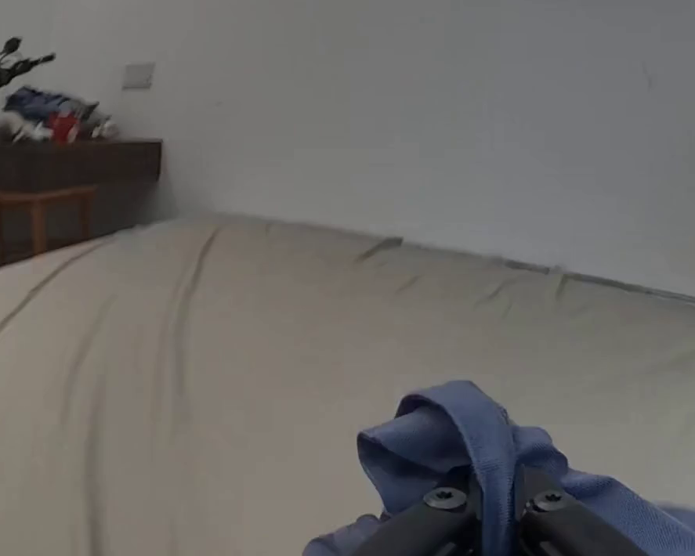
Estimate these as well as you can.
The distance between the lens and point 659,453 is 39 cm.
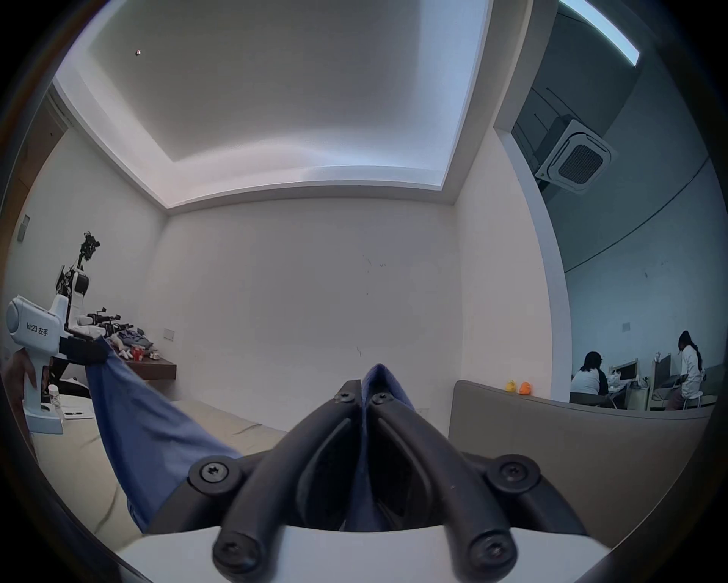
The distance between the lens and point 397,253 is 157 cm.
